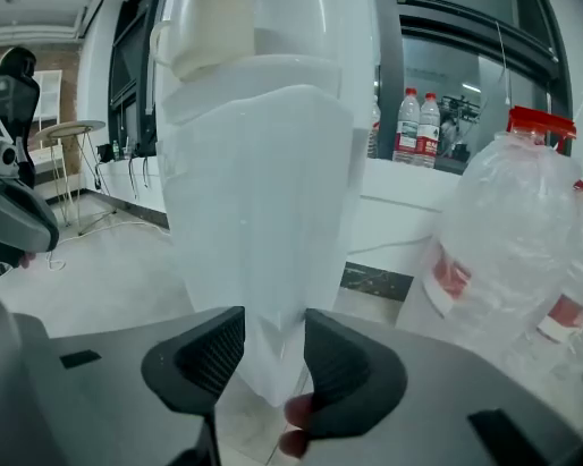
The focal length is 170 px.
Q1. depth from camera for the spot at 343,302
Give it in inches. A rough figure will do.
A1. 18 inches

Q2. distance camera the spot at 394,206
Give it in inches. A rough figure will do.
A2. 16 inches

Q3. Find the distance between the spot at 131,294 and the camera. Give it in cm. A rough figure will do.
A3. 38 centimetres

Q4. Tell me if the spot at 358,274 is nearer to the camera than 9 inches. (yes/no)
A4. no

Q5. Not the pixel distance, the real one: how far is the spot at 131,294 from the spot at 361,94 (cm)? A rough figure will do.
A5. 68 centimetres

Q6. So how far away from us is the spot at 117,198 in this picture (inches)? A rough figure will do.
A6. 38 inches

